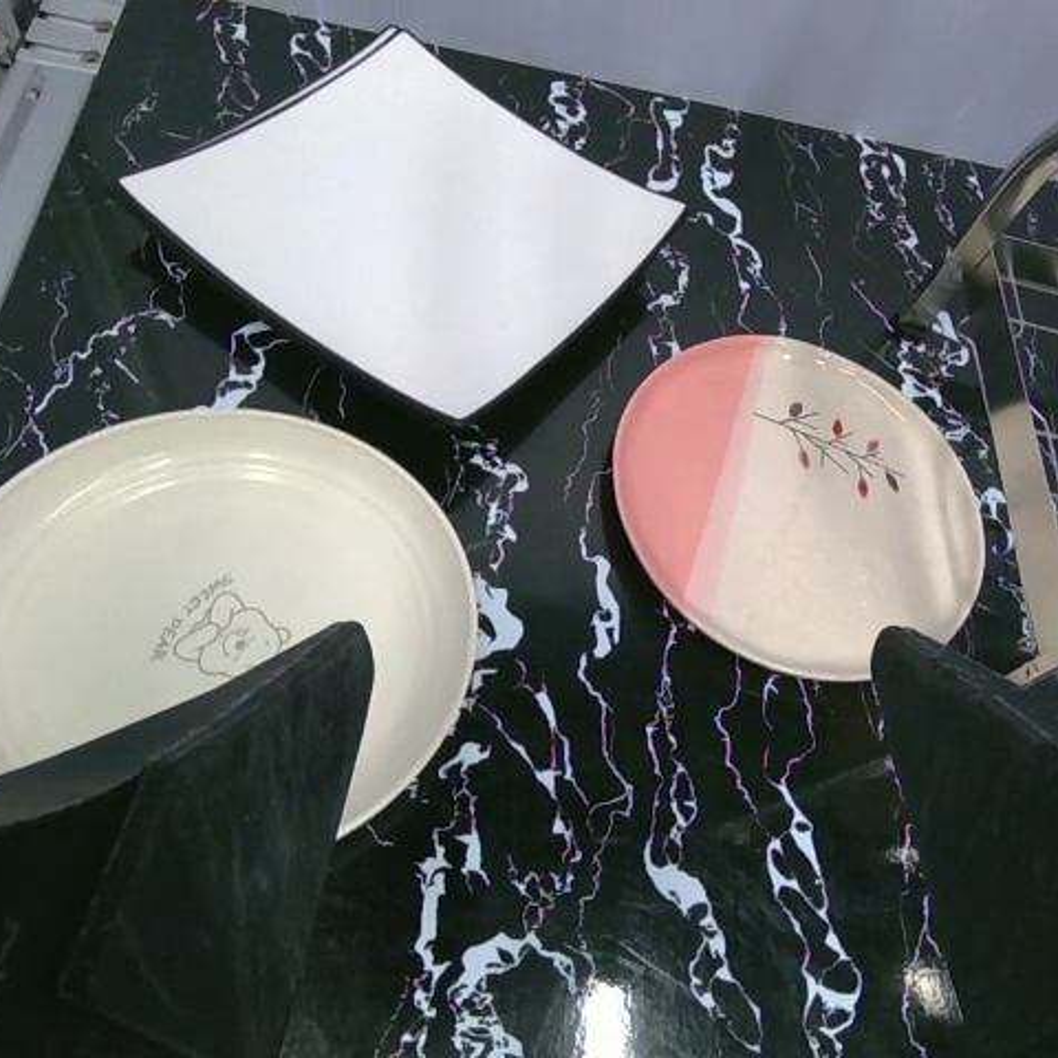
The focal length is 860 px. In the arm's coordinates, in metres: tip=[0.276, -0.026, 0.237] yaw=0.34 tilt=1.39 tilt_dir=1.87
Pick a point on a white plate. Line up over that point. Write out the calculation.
White plate: at (801, 512)
Spot straight below the gripper: (490, 863)
Gap right in the picture ≈ 0.145 m
Gap up in the picture ≈ 0.183 m
Picture right, in the arm's axes = (cos(yaw), sin(yaw)) = (cos(0.34), sin(0.34)) = (0.943, 0.333)
Picture up, in the arm's axes = (-sin(yaw), cos(yaw)) = (-0.333, 0.943)
Move = gap right · picture right + gap up · picture up = 0.145 · (0.943, 0.333) + 0.183 · (-0.333, 0.943) = (0.076, 0.221) m
Target = tip + move = (0.276, -0.026) + (0.076, 0.221) = (0.352, 0.195) m
Distance to move = √(0.076² + 0.221²) = 0.234 m
Lined up already (within 0.02 m)? 0.234 ≥ 0.02, so no
